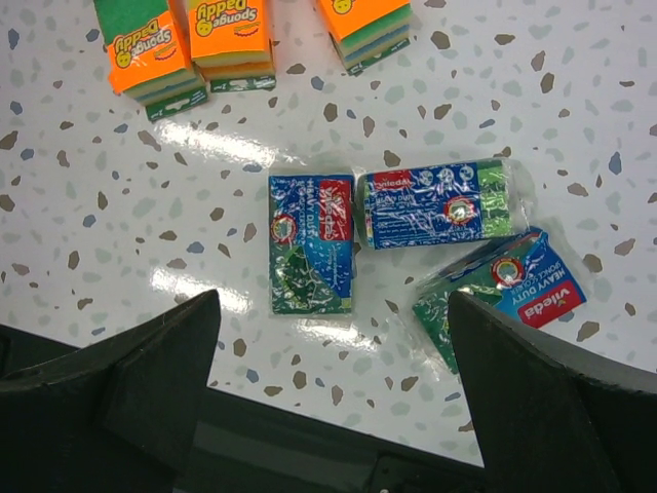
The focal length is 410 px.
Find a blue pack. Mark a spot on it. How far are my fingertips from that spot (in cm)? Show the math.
Where the fingertips would meet: pixel (332, 301), depth ~ 14.9 cm
Blue pack: pixel (311, 223), depth ~ 34.4 cm
Ahead = object depth - fingertip depth = 34.4 - 14.9 = 19.5 cm
Right of the fingertips ~ -2.0 cm
Down from the fingertips ~ -4.3 cm
Straight-line distance = sqrt(ahead**2 + right**2 + down**2) = sqrt(19.5**2 + (-2.0)**2 + (-4.3)**2) = 20.1 cm
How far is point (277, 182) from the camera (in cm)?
34.6
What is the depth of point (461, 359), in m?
0.134
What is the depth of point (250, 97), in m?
0.411
